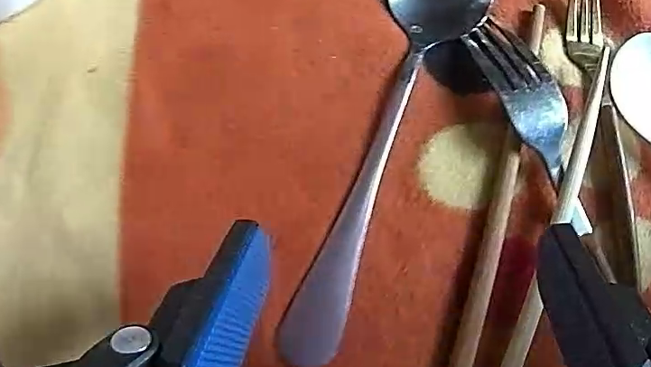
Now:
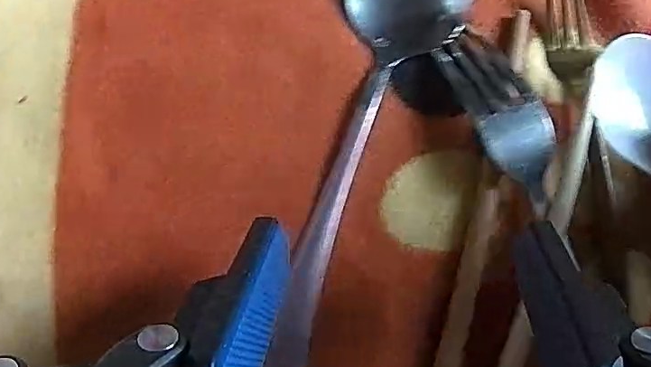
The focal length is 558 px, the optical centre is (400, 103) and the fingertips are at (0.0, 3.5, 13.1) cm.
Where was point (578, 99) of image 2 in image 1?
[590, 80]
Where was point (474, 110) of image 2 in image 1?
[499, 86]
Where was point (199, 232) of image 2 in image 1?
[255, 191]
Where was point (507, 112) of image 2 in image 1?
[527, 90]
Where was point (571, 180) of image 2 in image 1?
[585, 150]
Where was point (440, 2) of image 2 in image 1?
out of view
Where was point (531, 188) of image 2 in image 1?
[547, 155]
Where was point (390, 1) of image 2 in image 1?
out of view
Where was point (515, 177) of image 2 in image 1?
[533, 146]
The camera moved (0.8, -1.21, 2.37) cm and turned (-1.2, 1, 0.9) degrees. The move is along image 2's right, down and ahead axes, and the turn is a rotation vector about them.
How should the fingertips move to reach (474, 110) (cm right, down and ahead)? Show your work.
In image 1: (499, 86)
Lens distortion: small
Without the rotation = (499, 86) rotated by (1.2, -1, -0.9) degrees = (489, 73)
Shift in y = 73 - 110 = -37 px
Pixels from centre = 73 - 103 = -30 px
Depth = (focal length * move down - pixels from centre * move ahead) / shift = (558 * (-1.21) - (-30) * 2.37) / (-37) = (-675.18 - (-71.1)) / (-37) = -604.08 / (-37) = 16.3 cm
Right of the camera = (x - centre x) * depth / focal length = (474 - 400) * 16.3 / 558 = 2.2 cm
Down from the camera = (y - centre y) * depth / focal length = (110 - 103) * 16.3 / 558 = 0.2 cm
Offset = (right, down, depth) - fingertips = (2.2, 0.2, 16.3) - (0.0, 3.5, 13.1) = (2.2, -3.3, 3.2) cm
Between the fingers? no
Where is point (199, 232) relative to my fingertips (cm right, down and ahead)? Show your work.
In image 1: (255, 191)
Lens distortion: too large to triangulate
Depth by eye: about 14.4 cm
Right of the camera: about -5.5 cm
Down from the camera: about 3.6 cm
Offset = (right, down, depth) - fingertips = (-5.5, 3.6, 14.4) - (0.0, 3.5, 13.1) = (-5.5, 0.1, 1.3) cm
Between the fingers? no
